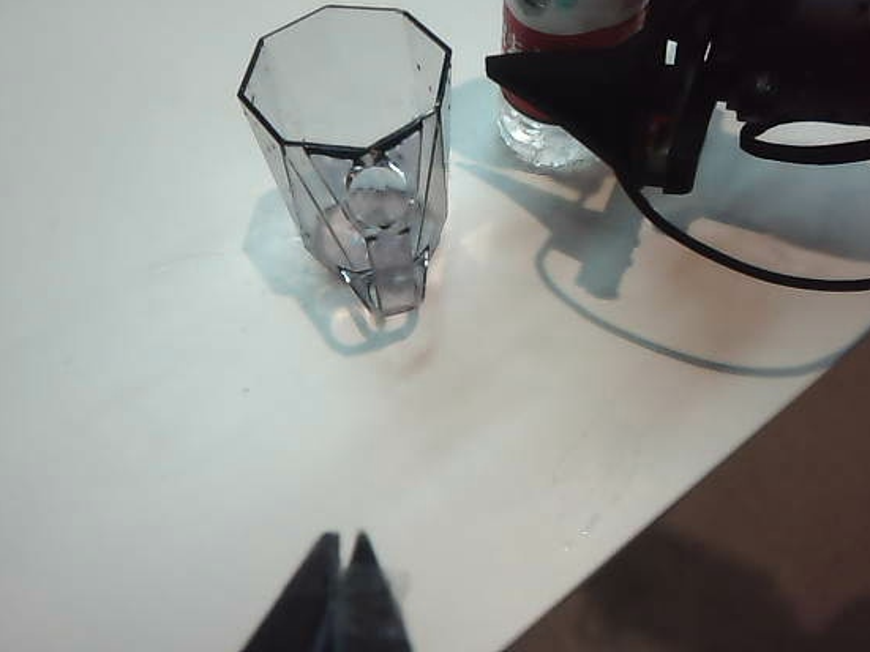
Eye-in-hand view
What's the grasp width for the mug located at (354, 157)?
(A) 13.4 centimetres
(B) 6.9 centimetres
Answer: B
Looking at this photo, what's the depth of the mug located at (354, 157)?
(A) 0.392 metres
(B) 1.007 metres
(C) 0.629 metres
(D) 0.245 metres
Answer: D
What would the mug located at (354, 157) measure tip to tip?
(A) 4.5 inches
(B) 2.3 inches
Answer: A
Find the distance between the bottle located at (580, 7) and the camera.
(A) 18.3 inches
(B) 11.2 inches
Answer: B
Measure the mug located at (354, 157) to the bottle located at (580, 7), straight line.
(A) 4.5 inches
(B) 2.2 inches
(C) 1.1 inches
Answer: A
